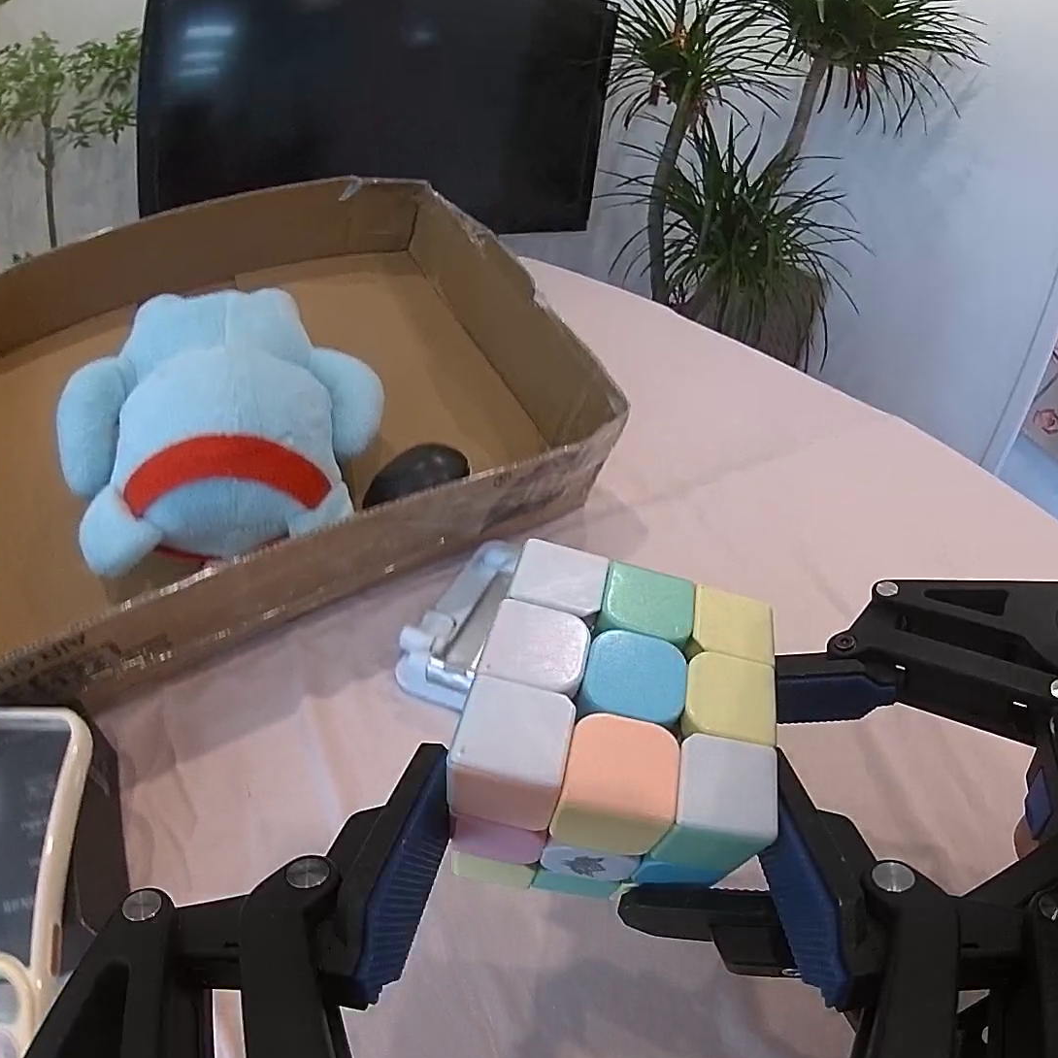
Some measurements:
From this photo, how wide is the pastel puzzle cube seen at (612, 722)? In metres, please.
0.054 m

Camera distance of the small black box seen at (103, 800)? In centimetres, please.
16.3 cm

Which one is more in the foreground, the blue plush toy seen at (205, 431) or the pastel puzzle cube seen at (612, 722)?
the pastel puzzle cube

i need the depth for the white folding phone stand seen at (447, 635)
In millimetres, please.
261 mm

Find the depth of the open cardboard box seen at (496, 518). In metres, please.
0.307 m

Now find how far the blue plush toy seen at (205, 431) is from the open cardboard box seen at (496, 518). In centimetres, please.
15.5 cm

